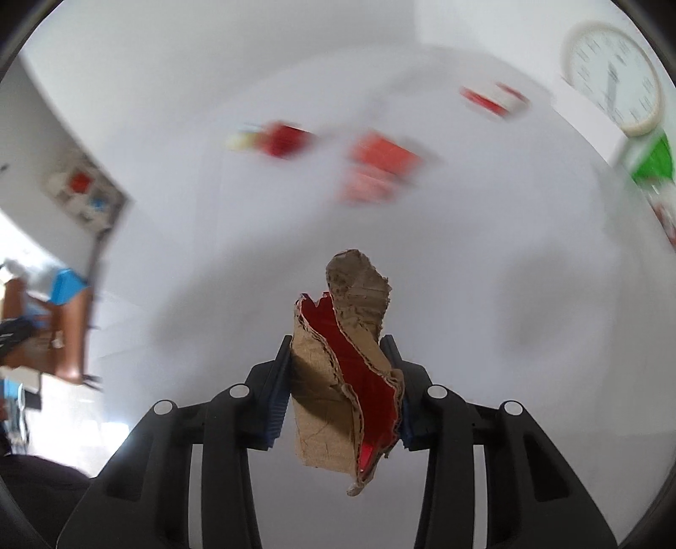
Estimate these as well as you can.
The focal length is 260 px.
depth reading for pixel (460, 323)	20.0 cm.
camera depth of pixel (462, 284)	21.4 cm.
estimated depth of pixel (413, 271)	22.7 cm.
pixel (399, 477) depth value	15.7 cm.
pixel (342, 151) z distance from camera	31.2 cm.
pixel (486, 290) camera depth	20.7 cm.
lens-to-pixel (193, 344) distance	23.3 cm.
